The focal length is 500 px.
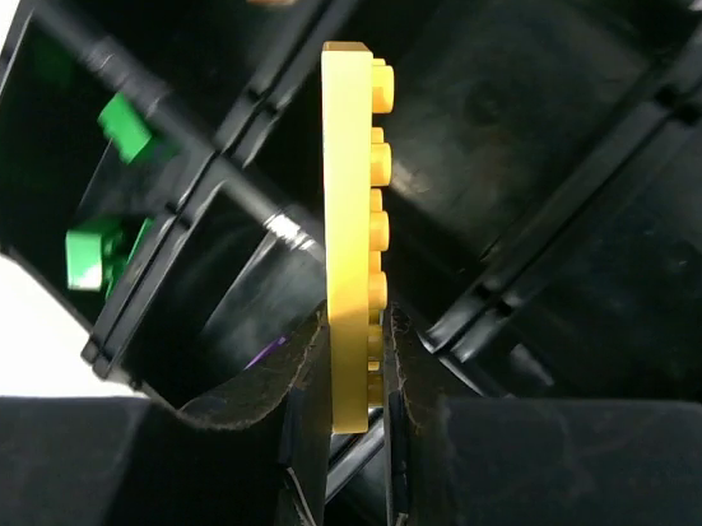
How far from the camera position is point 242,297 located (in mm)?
313

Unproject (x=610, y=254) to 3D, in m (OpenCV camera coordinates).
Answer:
(0.128, -0.004, 0.239)

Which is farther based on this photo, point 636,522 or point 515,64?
point 515,64

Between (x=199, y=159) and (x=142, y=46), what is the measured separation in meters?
0.130

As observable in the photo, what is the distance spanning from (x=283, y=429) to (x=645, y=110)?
153 millimetres

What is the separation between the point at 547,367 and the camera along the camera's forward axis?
0.854ft

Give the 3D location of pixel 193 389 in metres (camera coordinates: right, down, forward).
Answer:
(-0.097, 0.078, 0.315)

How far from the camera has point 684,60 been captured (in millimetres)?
153

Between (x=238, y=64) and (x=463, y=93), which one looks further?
(x=238, y=64)

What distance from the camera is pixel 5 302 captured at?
39.0cm

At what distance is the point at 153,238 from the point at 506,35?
19.2 centimetres

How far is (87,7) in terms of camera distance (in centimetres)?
24.8

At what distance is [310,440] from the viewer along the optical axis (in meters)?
0.099

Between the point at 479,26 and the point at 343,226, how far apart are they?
177 millimetres

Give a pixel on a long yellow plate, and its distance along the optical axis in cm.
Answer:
(349,204), 11.3 cm

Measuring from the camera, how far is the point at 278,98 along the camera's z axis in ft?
0.651

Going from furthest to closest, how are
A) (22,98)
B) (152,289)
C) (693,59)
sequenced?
(22,98) → (152,289) → (693,59)

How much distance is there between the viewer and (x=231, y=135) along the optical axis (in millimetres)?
206
